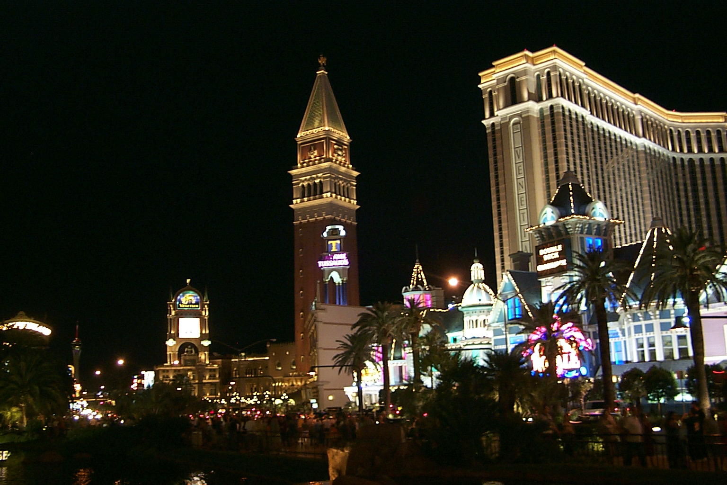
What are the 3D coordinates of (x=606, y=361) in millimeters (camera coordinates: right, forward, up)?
(14325, 46406, -7030)

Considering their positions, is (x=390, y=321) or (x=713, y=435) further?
(x=390, y=321)

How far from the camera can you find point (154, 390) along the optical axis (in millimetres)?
54000

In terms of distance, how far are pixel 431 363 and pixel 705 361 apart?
24836 millimetres

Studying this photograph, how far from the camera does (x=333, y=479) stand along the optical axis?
70.7 feet

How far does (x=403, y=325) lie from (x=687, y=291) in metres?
24.3

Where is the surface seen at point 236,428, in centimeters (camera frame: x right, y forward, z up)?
(-615, 3803, -901)

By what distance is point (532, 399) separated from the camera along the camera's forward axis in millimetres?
37156

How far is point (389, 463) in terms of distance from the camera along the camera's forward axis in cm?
2164

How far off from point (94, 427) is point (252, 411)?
93.0ft

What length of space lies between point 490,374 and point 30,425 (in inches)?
1334

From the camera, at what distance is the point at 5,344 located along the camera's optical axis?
64.4m

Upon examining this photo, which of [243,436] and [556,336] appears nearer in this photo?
[243,436]

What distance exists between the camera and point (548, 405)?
39.6m

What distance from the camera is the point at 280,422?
38.4m

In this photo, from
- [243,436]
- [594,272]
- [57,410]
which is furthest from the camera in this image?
[57,410]

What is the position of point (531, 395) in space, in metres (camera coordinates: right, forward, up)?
(7.98, 37.28, -7.24)

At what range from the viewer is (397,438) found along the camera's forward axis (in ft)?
71.7

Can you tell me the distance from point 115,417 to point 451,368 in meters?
44.1

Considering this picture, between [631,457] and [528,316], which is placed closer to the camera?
[631,457]

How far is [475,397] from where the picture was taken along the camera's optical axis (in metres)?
25.1

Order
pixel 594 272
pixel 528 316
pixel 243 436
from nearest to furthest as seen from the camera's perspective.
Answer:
pixel 243 436 → pixel 594 272 → pixel 528 316

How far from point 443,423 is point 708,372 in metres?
42.1
